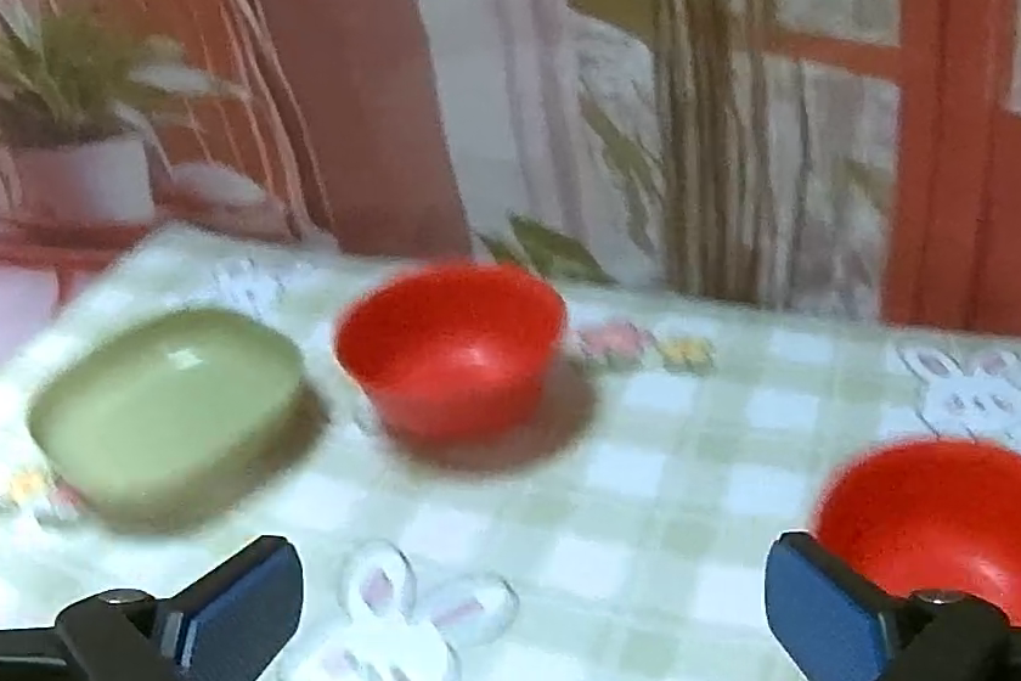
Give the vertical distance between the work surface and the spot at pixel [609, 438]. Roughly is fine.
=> approx. 0 inches
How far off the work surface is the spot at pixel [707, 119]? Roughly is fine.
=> approx. 4 inches
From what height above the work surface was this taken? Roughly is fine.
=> approx. 12 inches
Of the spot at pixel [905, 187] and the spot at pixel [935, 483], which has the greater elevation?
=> the spot at pixel [905, 187]
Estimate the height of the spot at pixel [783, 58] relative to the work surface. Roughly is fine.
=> approx. 6 inches
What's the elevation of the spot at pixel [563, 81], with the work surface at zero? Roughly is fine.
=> approx. 5 inches
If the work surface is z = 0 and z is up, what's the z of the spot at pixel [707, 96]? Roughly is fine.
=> approx. 5 inches
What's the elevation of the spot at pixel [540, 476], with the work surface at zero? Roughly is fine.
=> approx. 0 inches
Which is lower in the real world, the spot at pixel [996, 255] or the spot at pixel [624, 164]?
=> the spot at pixel [996, 255]
